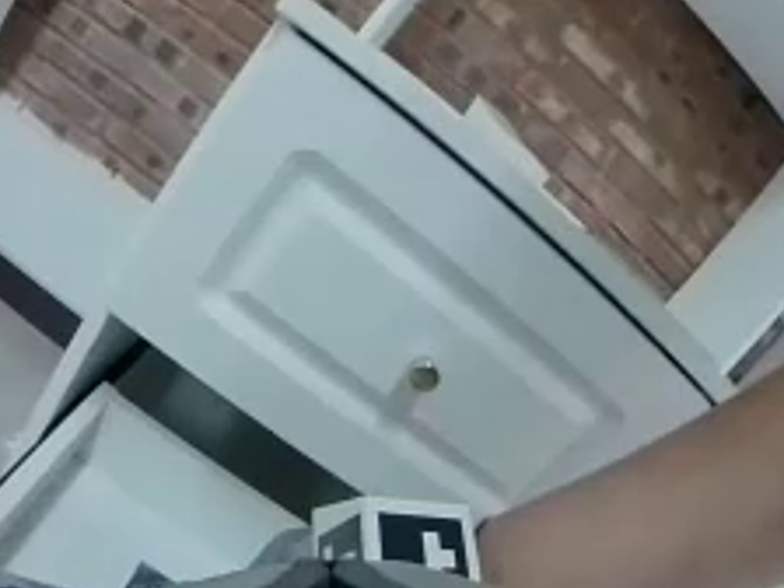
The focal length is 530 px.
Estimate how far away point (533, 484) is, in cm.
37.6
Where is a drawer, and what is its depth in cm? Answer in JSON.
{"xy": [323, 264], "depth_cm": 32.6}
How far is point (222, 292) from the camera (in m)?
0.338
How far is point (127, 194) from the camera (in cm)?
99.5
